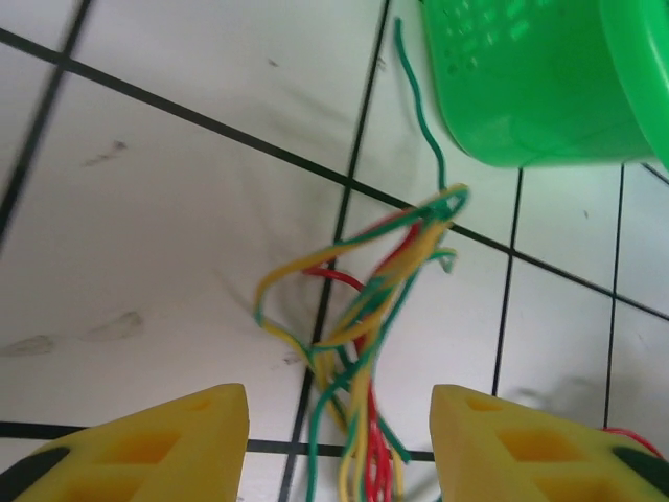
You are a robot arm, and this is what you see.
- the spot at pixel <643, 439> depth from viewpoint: 253 millimeters.
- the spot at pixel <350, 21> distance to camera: 170 millimeters.
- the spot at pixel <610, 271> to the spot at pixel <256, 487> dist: 241 millimeters.
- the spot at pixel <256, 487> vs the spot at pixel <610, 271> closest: The spot at pixel <256, 487>.
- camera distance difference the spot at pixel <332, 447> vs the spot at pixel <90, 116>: 31 millimeters.
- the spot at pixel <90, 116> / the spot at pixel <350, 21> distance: 108 millimeters.
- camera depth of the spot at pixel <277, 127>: 150 millimeters.
